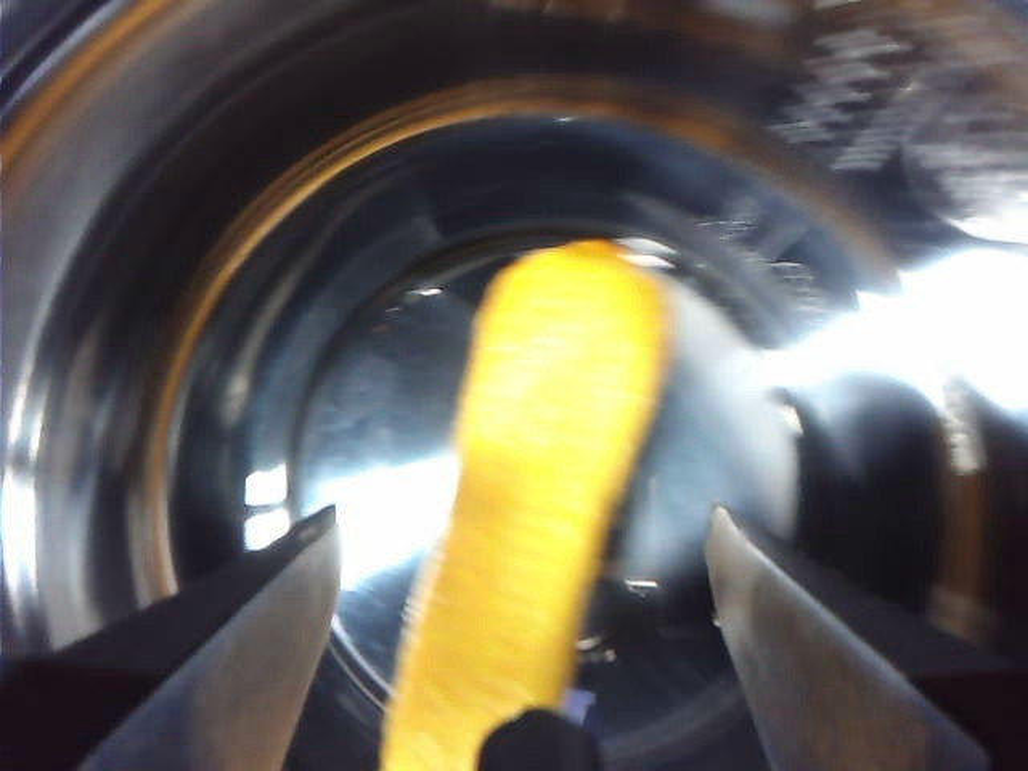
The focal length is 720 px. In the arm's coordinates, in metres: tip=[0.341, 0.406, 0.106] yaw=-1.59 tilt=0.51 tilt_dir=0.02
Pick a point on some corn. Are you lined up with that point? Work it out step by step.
Corn: at (538, 500)
Going straight down, the gripper lands at: (526, 523)
Gap right in the picture ≈ 0.003 m
Gap up in the picture ≈ 0.004 m
Picture right, in the arm's axes = (cos(yaw), sin(yaw)) = (cos(-1.59), sin(-1.59)) = (-0.019, -1.000)
Picture up, in the arm's axes = (-sin(yaw), cos(yaw)) = (1.000, -0.019)
Move = gap right × picture right + gap up × picture up = 0.003 × (-0.019, -1.000) + 0.004 × (1.000, -0.019) = (0.004, -0.003) m
Goal = tip + move = (0.341, 0.406) + (0.004, -0.003) = (0.345, 0.403) m
Length of the move = √(0.004² + (-0.003)²) = 0.005 m
Lined up (within 0.02 m)? 0.005 < 0.02, so yes
